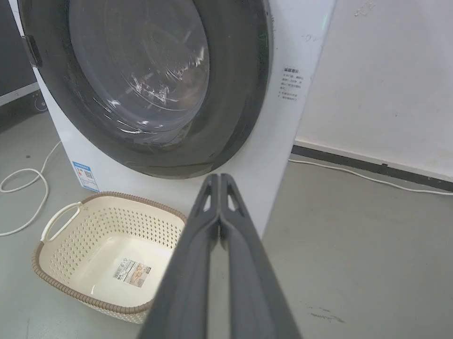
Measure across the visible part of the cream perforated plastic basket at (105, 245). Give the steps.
Actual size ≈ 25.5 cm
Edge pixels: (82, 302), (127, 195)
Apparent size = √((127 - 82)² + (302 - 195)²) = 116 px
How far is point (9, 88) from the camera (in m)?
1.015
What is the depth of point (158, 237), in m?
0.628
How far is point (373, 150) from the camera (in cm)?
87.7
